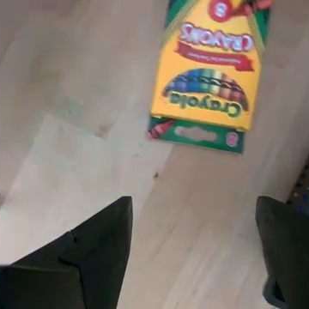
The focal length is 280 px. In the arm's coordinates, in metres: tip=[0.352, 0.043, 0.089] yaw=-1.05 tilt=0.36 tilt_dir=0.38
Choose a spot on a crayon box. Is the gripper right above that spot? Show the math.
Crayon box: pixel (208, 81)
Going straight down, the gripper lands at: (175, 184)
Error right in the image: about 0.022 m
Error up in the image: about 0.072 m
Image right, in the arm's axes = (cos(yaw), sin(yaw)) = (cos(-1.05), sin(-1.05)) = (0.498, -0.867)
Image up, in the arm's axes = (-sin(yaw), cos(yaw)) = (0.867, 0.498)
Move = error right * image right + error up * image up = 0.022 * (0.498, -0.867) + 0.072 * (0.867, 0.498) = (0.073, 0.017) m
Goal = tip + move = (0.352, 0.043) + (0.073, 0.017) = (0.425, 0.060) m
Length of the move = sqrt(0.073^2 + 0.017^2) = 0.075 m
Lined up (within 0.02 m)? 0.075 >= 0.02, so no
